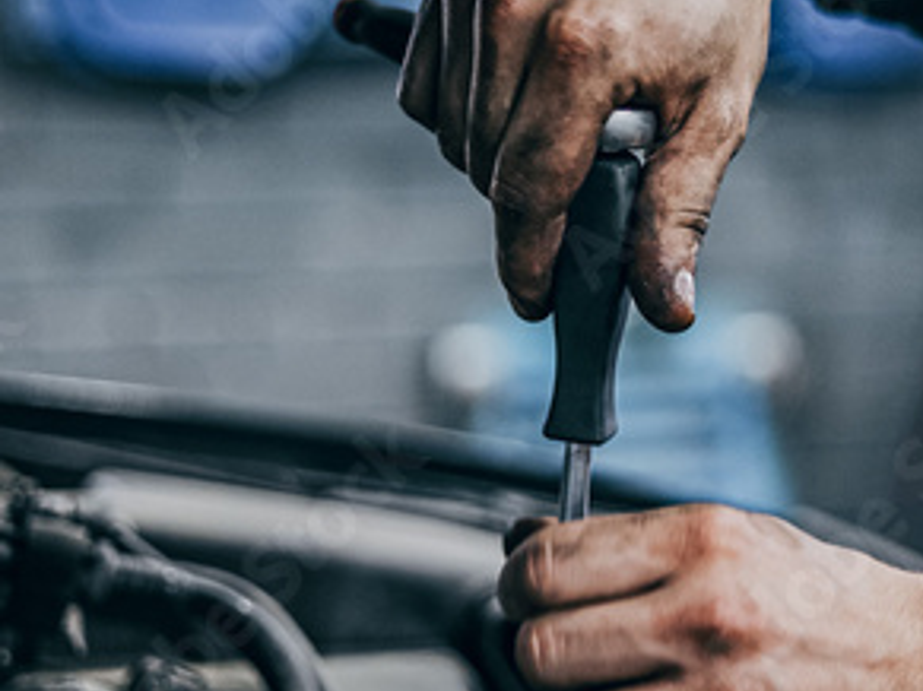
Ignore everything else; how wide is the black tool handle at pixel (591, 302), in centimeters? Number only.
1.9
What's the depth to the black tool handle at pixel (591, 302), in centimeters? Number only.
69.5
